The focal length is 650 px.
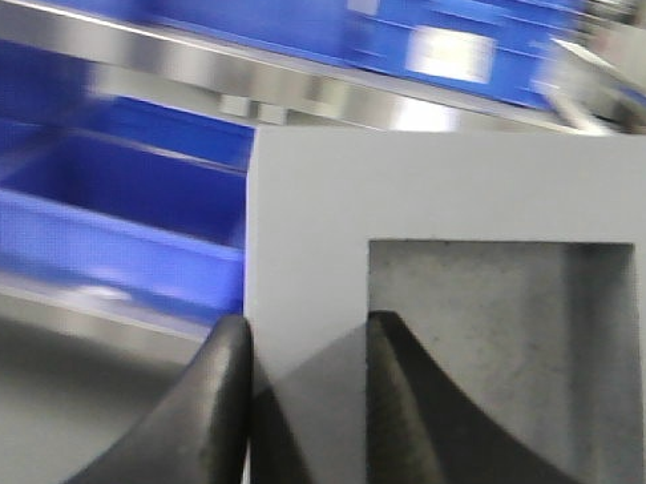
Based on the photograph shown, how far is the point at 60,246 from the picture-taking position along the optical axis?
114.6 centimetres

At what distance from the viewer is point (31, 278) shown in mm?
1181

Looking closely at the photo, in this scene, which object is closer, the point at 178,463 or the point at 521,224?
the point at 178,463

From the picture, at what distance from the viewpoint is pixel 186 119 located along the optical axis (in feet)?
5.11

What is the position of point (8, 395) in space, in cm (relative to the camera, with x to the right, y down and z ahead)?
(-66.7, 32.5, 141.5)

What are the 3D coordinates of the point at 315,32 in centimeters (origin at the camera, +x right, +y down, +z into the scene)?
(-1.2, -33.9, 104.1)

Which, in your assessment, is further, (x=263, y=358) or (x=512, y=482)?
(x=263, y=358)

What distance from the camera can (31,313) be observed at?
1.14 metres

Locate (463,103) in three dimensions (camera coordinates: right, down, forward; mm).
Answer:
(208, -206, 966)

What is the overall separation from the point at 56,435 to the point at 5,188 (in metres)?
0.52

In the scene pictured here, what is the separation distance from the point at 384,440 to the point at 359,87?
2.743 ft

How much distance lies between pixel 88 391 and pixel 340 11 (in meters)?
0.99

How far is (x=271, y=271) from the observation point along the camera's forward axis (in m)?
0.12

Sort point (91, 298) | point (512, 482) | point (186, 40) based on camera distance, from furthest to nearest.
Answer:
point (91, 298)
point (186, 40)
point (512, 482)

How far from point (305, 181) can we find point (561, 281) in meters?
0.06

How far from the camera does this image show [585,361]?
13.8 centimetres

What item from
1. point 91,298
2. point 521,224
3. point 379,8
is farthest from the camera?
point 91,298

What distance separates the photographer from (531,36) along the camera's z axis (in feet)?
3.36

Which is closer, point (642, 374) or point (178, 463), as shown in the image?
point (178, 463)

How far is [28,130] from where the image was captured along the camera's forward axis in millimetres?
1356

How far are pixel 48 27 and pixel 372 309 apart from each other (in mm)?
916

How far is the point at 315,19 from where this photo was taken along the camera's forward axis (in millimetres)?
1032

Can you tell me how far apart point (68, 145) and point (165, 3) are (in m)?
0.48
